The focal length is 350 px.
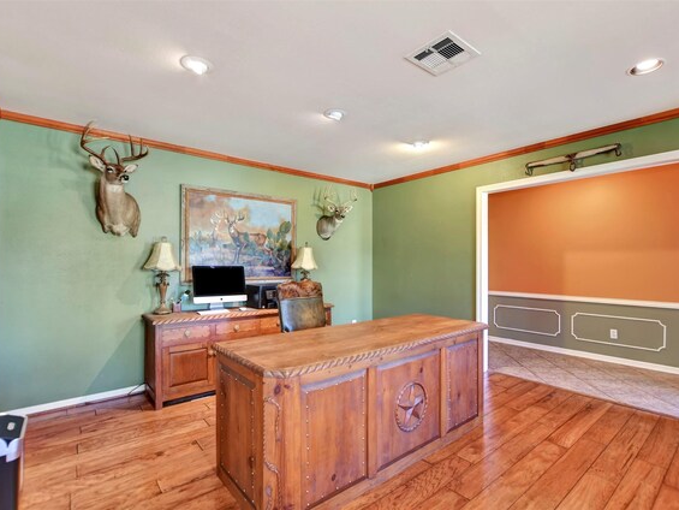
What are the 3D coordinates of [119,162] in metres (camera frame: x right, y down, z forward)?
(-1.96, -0.82, 3.18)

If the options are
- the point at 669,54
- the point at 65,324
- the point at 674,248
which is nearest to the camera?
the point at 669,54

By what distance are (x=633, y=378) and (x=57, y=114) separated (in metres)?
6.16

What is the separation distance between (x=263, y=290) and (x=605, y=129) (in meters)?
3.65

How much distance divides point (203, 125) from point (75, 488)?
2746 millimetres

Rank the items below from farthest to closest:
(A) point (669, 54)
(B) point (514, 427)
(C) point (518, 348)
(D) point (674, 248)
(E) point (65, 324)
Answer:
(C) point (518, 348)
(D) point (674, 248)
(E) point (65, 324)
(B) point (514, 427)
(A) point (669, 54)

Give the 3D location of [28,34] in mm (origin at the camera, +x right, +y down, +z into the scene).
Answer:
(-1662, -1181, 1930)

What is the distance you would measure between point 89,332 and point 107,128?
1870 mm

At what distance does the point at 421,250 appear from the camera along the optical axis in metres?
4.75

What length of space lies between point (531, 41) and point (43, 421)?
4.41m

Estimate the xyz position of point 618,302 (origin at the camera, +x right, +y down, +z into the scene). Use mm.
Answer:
(3524, 600, 4207)

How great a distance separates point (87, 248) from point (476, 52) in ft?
11.6

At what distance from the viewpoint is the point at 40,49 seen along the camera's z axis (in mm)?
2069

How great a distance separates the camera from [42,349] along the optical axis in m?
3.09

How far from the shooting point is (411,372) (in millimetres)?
2136

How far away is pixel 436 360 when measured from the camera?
2298 mm

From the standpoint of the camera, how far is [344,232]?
205 inches

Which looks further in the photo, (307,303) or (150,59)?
(307,303)

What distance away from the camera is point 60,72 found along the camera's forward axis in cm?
232

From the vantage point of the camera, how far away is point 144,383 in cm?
354

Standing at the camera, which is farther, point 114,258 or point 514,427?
point 114,258

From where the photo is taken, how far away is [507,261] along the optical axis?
210 inches
